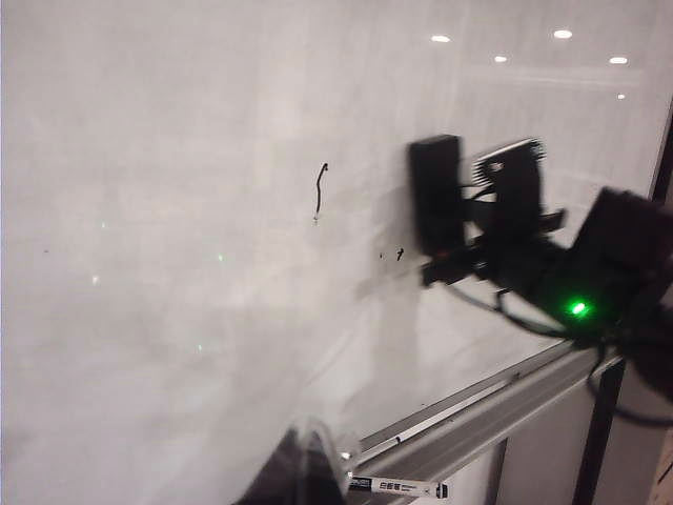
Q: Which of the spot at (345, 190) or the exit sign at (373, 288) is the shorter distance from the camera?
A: No exit sign in view, so I can't say.
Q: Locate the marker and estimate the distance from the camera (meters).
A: (398, 486), 0.53m
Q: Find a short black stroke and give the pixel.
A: (319, 192)
